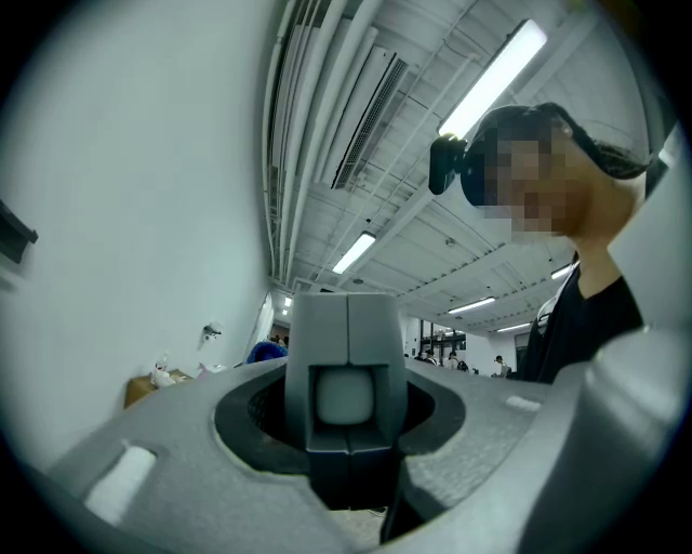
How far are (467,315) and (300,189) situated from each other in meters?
4.799

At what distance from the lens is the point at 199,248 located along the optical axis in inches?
38.67

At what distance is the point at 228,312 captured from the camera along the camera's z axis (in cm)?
190.4

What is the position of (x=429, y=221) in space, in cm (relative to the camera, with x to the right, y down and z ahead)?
(116.2, -70.4, 191.2)

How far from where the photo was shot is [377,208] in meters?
1.953

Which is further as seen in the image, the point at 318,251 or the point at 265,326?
the point at 265,326

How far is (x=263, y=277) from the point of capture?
3.229 meters

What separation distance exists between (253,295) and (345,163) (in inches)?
109.55

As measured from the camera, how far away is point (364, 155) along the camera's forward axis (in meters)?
1.400

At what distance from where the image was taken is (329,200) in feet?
6.537

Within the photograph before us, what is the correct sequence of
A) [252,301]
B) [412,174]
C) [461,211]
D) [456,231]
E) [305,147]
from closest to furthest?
[305,147] → [412,174] → [461,211] → [456,231] → [252,301]

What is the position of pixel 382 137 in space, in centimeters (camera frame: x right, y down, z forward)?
(38.5, -126.8, 121.8)

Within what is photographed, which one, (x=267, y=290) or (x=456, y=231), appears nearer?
(x=456, y=231)

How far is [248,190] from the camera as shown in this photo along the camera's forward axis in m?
1.391

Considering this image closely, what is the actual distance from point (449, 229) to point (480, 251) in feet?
2.525

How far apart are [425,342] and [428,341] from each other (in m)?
0.106

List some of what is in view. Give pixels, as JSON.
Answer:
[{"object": "grey handle", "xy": [346, 368]}]

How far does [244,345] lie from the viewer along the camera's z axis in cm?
320.7
